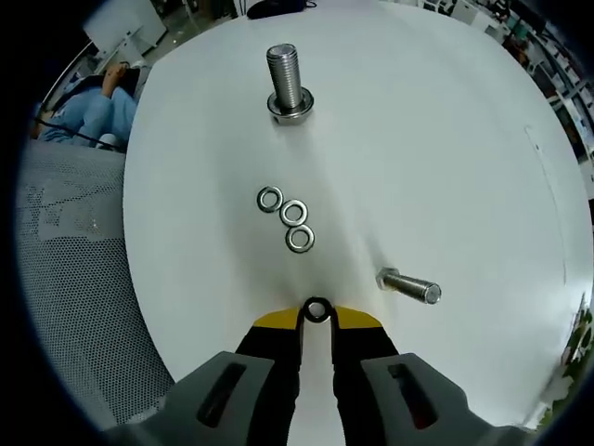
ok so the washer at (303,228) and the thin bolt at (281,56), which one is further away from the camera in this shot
The washer
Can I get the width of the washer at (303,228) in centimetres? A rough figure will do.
2 centimeters
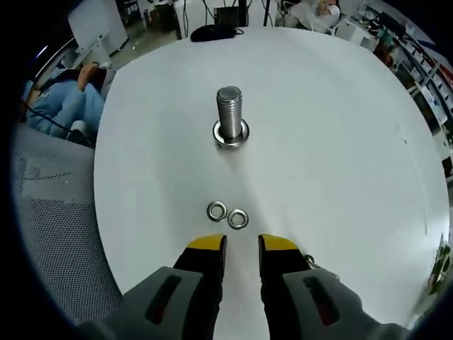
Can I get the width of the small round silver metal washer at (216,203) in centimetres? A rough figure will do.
2 centimeters
